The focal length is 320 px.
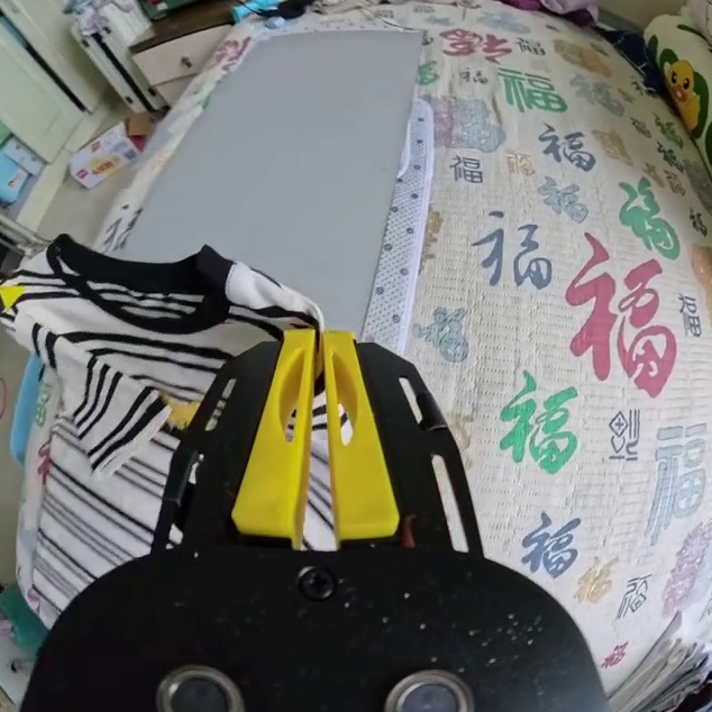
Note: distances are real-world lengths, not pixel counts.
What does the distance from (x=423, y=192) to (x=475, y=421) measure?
1.003 feet

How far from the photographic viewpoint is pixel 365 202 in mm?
397

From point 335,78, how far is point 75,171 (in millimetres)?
1414

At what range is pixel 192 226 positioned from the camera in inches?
16.12

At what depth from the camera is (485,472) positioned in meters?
0.318

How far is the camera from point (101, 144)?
93.1cm

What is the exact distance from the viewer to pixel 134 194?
46.2 cm

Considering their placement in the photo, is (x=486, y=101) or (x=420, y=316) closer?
(x=420, y=316)

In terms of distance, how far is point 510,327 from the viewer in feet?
1.155

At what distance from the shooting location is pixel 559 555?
11.29 inches

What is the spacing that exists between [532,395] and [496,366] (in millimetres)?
54

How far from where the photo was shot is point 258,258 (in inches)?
15.27

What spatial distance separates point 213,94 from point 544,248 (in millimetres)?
715

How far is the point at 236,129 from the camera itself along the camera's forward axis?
18.01 inches

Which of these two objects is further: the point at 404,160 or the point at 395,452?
the point at 404,160

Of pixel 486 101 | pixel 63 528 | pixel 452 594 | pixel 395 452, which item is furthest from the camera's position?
pixel 486 101

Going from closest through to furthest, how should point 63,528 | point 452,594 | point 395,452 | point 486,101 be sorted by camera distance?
point 452,594 → point 395,452 → point 63,528 → point 486,101

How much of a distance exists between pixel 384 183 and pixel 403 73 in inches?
12.36

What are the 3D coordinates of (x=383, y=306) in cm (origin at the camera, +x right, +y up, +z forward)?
(3.2, 5.7, 36.4)

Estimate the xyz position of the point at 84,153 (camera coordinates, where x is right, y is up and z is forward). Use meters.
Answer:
(-1.250, 0.948, 0.935)

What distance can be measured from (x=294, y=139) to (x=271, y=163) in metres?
0.062

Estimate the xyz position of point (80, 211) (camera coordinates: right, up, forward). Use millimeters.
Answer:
(-1312, 688, 1051)

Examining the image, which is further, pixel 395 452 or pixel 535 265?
pixel 535 265
